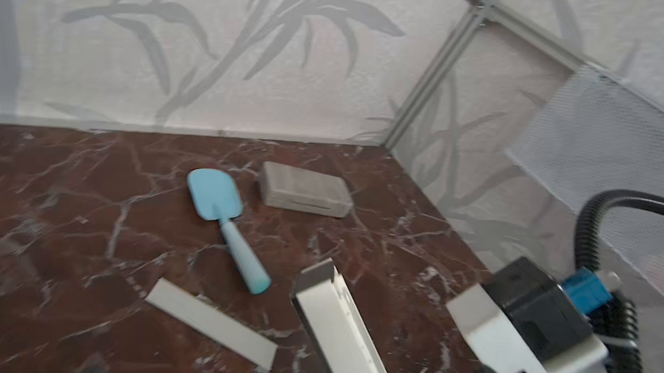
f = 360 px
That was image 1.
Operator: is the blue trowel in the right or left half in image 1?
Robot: left
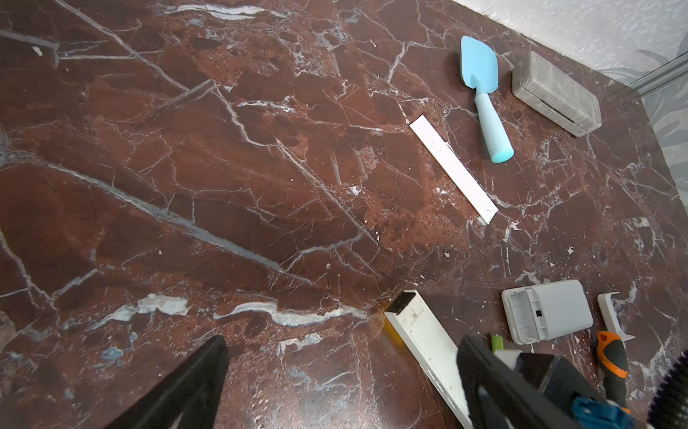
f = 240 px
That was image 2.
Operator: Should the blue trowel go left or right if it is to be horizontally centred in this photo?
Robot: left
